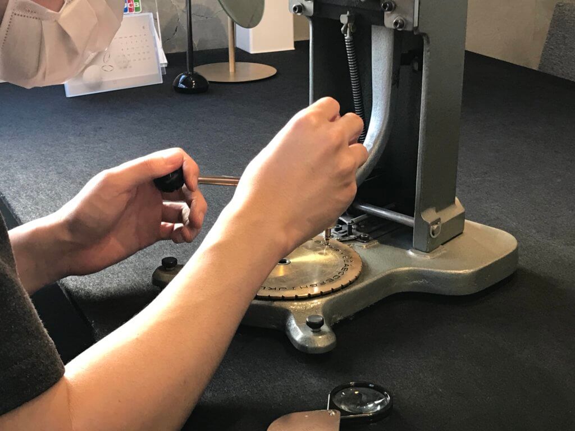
Input: Depth to the black coiled spring, please. Write numbers in words.
Output: nine hundred ten millimetres
Input: Can you see whether the machine metal base at column 388, row 278 or the magnifying loupe at column 360, row 402 is farther from the camera?
Output: the machine metal base
